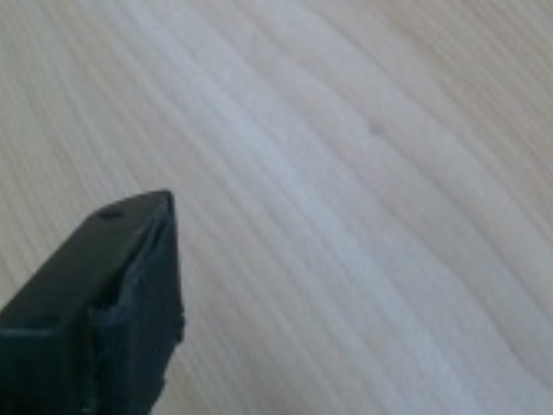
Operator: How far away from the viewer does the surface at [409, 265] sit?
Robot: 17.6 cm
Operator: How far away from the viewer does the surface at [294, 90] sit?
Robot: 19.0 cm
Operator: Estimate how far from the lens the surface at [301, 212] is.
Robot: 17.6 cm
Operator: Could you estimate how far the surface at [18, 83] is from the camera?
Robot: 17.7 cm
